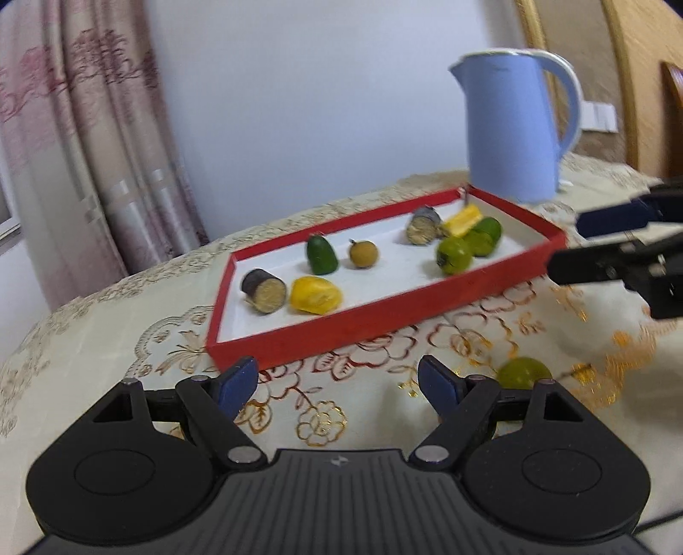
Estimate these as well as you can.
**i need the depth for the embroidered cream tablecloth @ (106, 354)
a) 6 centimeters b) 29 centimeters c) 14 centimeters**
b) 29 centimeters

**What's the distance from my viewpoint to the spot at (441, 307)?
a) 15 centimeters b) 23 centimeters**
b) 23 centimeters

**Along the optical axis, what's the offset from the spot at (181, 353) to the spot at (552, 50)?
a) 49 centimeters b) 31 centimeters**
b) 31 centimeters

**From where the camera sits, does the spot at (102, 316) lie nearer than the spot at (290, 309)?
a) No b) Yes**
a) No

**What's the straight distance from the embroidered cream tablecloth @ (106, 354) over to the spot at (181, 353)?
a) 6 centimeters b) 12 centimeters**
b) 12 centimeters

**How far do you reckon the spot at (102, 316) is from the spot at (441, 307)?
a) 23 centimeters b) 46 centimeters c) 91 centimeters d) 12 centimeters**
b) 46 centimeters

